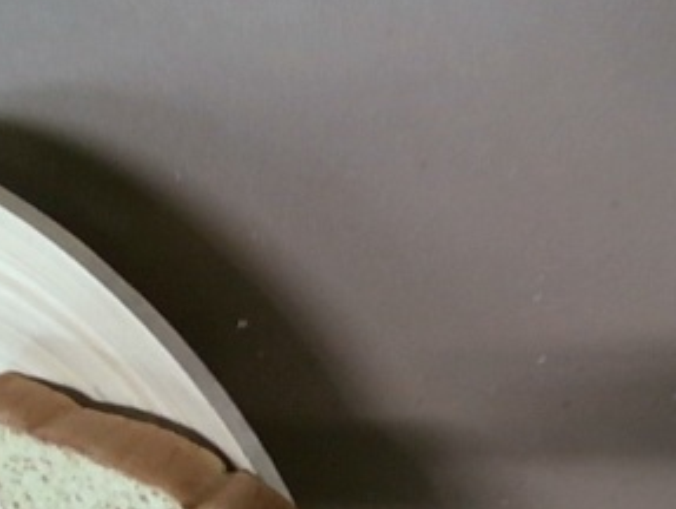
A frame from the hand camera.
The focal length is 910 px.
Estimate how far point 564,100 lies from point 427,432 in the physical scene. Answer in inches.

I get 3.9 inches.

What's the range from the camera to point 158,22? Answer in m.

It's 0.243 meters away.

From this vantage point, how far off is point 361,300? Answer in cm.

Looks like 24.5 centimeters.

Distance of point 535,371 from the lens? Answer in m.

Estimated at 0.230 meters.

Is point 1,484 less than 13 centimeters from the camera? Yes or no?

no

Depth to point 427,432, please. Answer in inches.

I'd estimate 9.9 inches.

